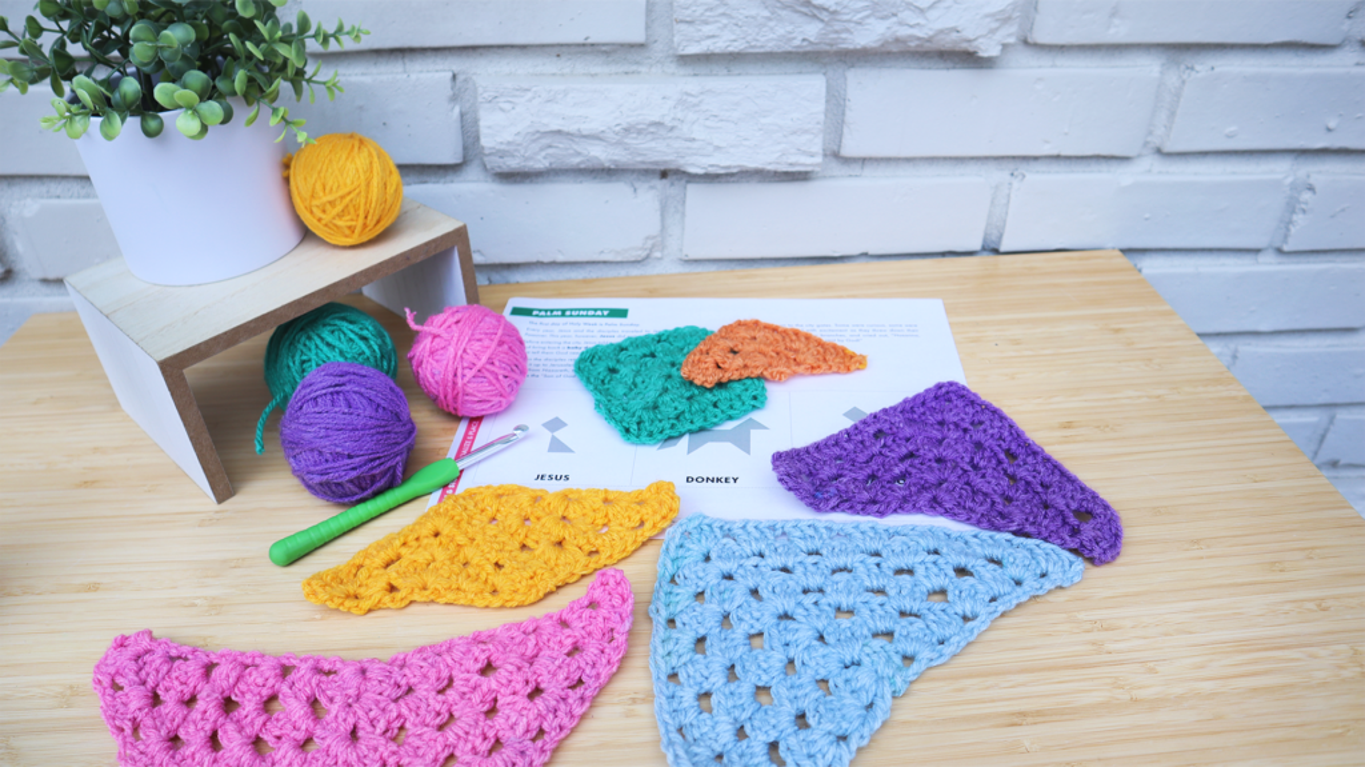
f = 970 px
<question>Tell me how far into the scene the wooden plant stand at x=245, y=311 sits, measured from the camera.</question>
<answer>I'd say 44.1cm.</answer>
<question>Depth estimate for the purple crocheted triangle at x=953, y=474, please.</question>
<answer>Roughly 44.9cm from the viewpoint.</answer>
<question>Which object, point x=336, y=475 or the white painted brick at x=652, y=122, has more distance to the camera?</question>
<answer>That would be the white painted brick at x=652, y=122.</answer>
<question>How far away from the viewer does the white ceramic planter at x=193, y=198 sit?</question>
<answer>The depth is 43.8cm.</answer>
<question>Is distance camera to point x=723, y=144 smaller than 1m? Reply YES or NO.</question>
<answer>YES</answer>
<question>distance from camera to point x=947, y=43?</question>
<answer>Around 56.2cm.</answer>
